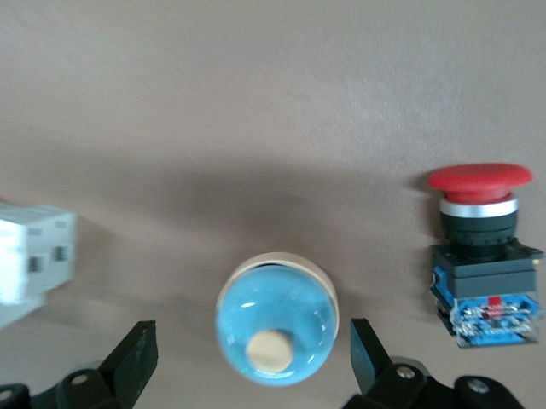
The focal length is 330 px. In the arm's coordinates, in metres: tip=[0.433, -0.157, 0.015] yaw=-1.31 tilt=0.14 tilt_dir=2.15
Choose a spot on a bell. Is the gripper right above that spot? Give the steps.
Bell: pixel (278, 328)
Spot straight below the gripper: (253, 325)
Offset right in the image ≈ 0.015 m
Offset up in the image ≈ 0.009 m
Image right, in the arm's axes = (cos(yaw), sin(yaw)) = (cos(-1.31), sin(-1.31)) = (0.258, -0.966)
Image up, in the arm's axes = (-sin(yaw), cos(yaw)) = (0.966, 0.258)
Move = offset right × image right + offset up × image up = 0.015 × (0.258, -0.966) + 0.009 × (0.966, 0.258) = (0.013, -0.012) m
Target = tip + move = (0.433, -0.157) + (0.013, -0.012) = (0.446, -0.169) m
Distance to move = √(0.013² + (-0.012)²) = 0.018 m
Lined up (within 0.02 m)? 0.018 < 0.02, so yes
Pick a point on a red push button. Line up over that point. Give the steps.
Red push button: pixel (485, 248)
Spot straight below the gripper: (253, 325)
Offset right in the image ≈ 0.103 m
Offset up in the image ≈ 0.044 m
Image right, in the arm's axes = (cos(yaw), sin(yaw)) = (cos(-1.31), sin(-1.31)) = (0.258, -0.966)
Image up, in the arm's axes = (-sin(yaw), cos(yaw)) = (0.966, 0.258)
Move = offset right × image right + offset up × image up = 0.103 × (0.258, -0.966) + 0.044 × (0.966, 0.258) = (0.069, -0.088) m
Target = tip + move = (0.433, -0.157) + (0.069, -0.088) = (0.502, -0.245) m
Distance to move = √(0.069² + (-0.088)²) = 0.112 m
Lined up already (within 0.02 m)? 0.112 ≥ 0.02, so no
